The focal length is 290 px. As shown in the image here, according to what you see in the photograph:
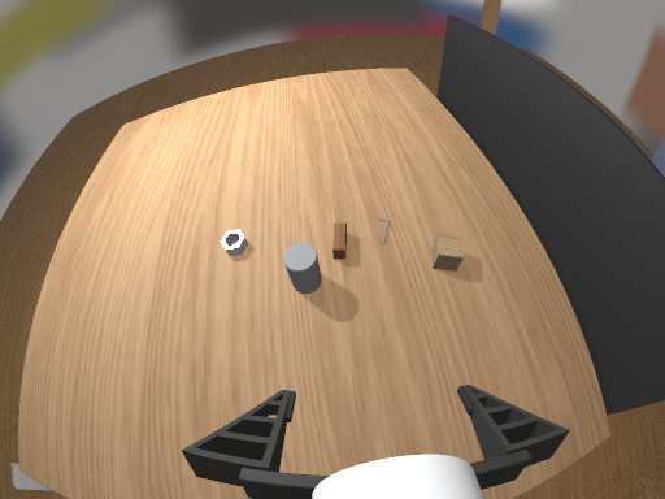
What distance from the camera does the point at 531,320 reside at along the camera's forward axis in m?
0.354

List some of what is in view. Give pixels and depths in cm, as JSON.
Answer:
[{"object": "nut", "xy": [233, 238], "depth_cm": 46.5}, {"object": "cylinder", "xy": [303, 268], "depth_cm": 35.4}, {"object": "cube", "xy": [447, 252], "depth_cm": 38.6}, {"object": "block", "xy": [339, 241], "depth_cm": 42.3}]

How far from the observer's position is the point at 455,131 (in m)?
0.619

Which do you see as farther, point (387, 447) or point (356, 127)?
point (356, 127)

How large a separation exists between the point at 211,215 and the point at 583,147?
29.69 inches

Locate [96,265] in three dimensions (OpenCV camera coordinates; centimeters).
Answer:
(-50.1, 3.4, 46.3)

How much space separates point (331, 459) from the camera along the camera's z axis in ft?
0.920

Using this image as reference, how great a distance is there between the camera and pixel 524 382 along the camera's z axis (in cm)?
30.5

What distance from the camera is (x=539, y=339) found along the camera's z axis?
335 mm

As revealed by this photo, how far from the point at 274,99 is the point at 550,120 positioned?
73.8 centimetres

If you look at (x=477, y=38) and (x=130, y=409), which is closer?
(x=130, y=409)

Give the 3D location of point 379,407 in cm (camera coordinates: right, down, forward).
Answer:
(5.9, 19.5, 31.4)

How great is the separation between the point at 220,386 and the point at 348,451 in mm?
188

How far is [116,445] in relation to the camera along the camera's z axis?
274mm

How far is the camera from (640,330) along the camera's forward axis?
28.3 cm

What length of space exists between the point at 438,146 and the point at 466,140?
8.7 centimetres

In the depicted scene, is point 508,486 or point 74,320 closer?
point 508,486

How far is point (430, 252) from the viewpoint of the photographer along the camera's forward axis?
434 mm
